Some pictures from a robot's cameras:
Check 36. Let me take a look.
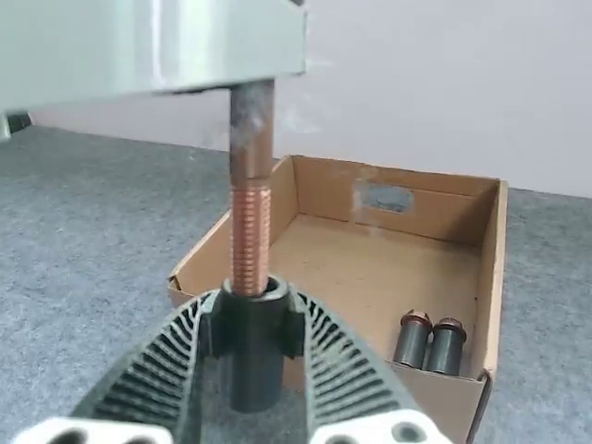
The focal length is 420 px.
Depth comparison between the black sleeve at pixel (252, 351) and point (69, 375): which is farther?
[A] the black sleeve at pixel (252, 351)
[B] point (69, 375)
[B]
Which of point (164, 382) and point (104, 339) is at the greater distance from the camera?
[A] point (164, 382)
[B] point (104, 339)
[B]
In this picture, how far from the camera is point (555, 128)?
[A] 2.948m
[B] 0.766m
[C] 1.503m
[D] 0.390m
[D]
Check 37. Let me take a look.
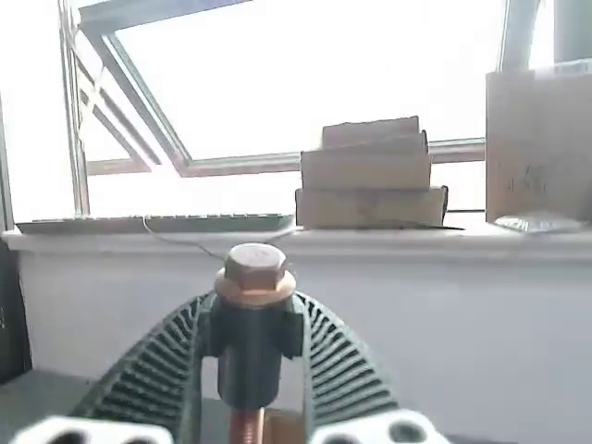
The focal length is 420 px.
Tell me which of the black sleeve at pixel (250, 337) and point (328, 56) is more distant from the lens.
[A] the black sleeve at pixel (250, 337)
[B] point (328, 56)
[B]
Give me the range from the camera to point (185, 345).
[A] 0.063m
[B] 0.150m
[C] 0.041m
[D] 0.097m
[D]
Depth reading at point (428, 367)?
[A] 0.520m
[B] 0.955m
[A]
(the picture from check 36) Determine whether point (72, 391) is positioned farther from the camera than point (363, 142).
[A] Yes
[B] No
[B]
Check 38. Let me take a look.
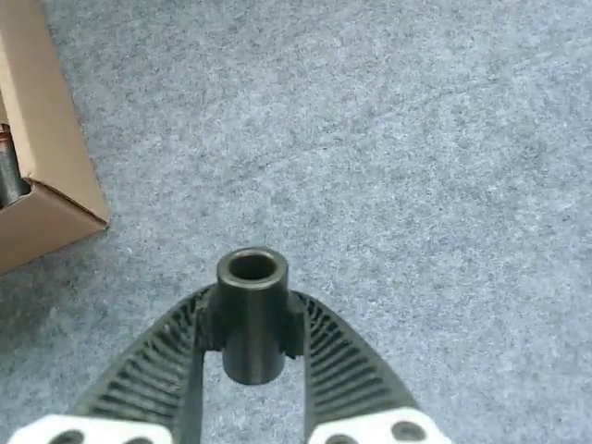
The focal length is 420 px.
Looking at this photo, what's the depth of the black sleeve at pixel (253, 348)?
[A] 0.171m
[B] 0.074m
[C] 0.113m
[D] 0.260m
[C]
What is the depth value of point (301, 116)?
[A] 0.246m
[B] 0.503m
[A]
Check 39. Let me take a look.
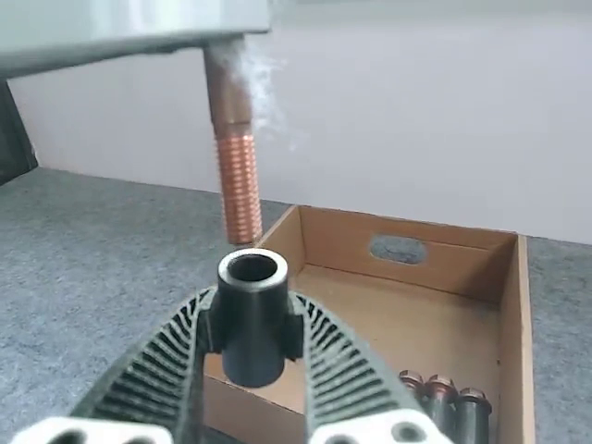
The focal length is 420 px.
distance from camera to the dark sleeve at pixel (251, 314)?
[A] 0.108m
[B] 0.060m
[A]
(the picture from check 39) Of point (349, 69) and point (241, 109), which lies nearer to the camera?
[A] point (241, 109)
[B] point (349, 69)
[A]
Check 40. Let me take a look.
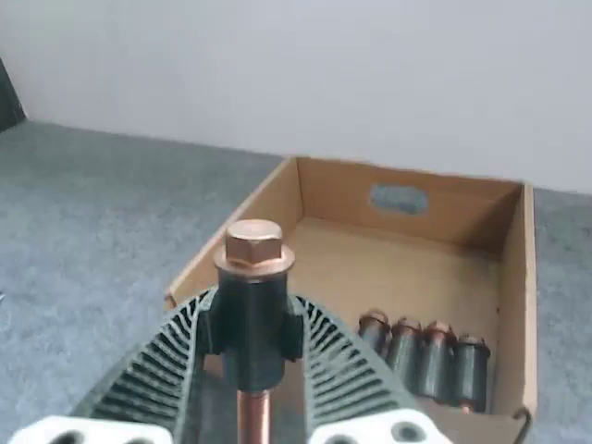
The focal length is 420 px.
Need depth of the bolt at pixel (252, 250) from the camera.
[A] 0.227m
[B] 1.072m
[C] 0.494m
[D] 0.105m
[D]
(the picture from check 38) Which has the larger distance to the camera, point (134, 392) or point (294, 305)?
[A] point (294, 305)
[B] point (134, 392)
[A]
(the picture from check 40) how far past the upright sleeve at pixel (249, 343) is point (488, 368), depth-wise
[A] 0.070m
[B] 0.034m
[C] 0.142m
[C]
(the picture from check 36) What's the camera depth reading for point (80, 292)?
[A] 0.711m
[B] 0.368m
[B]
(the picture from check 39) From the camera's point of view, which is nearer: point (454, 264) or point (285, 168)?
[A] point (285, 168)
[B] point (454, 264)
[B]
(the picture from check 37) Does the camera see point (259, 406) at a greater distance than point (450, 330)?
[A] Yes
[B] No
[B]
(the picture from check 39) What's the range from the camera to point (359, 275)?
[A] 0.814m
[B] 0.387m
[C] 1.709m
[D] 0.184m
[B]
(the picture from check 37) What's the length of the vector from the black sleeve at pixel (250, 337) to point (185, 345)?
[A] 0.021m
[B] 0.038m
[A]
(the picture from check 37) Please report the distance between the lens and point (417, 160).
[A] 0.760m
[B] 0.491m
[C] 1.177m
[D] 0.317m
[B]
